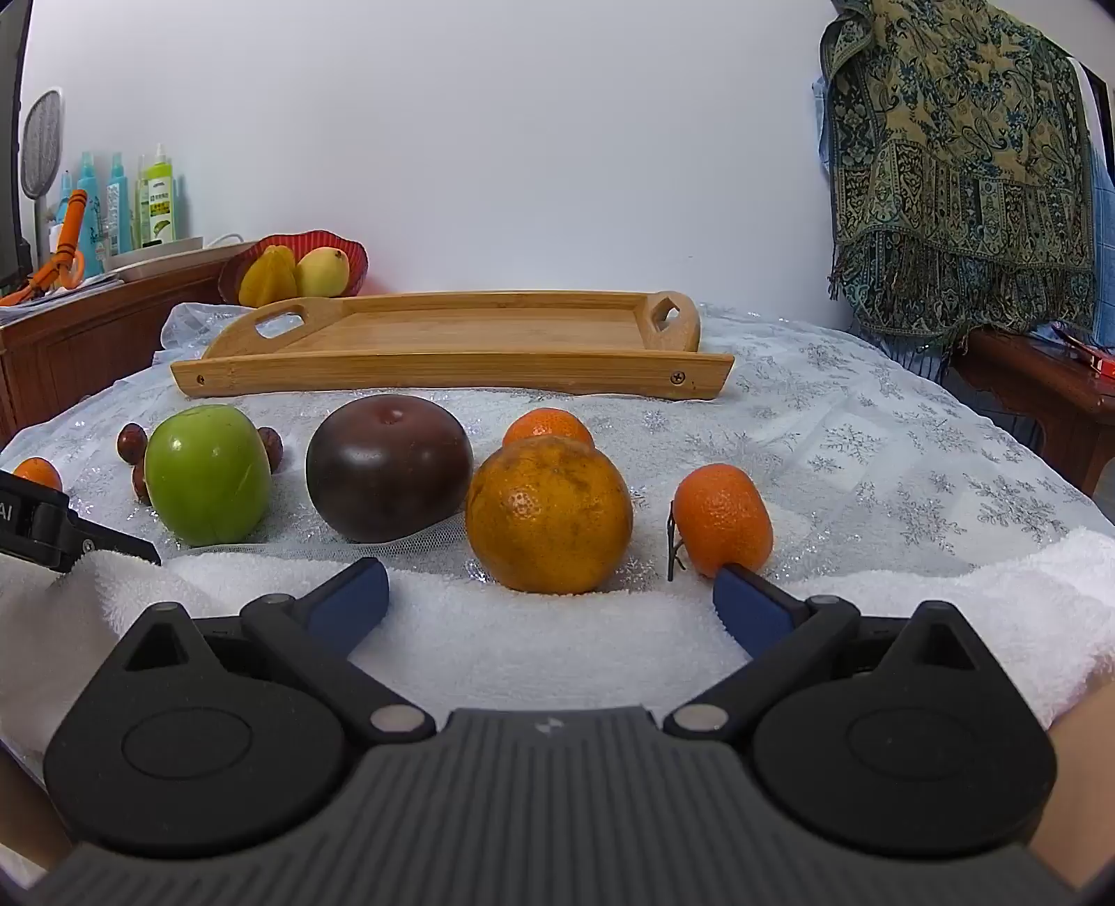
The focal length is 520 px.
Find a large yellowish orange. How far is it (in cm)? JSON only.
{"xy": [548, 504], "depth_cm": 14.4}
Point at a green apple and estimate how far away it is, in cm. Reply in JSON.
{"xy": [207, 473], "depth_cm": 16.4}
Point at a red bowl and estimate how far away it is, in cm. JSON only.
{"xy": [304, 240], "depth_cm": 69.0}
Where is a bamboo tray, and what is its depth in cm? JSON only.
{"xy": [319, 353], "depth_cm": 29.5}
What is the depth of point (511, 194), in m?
0.71
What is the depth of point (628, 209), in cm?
70.9
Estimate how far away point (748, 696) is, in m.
0.06
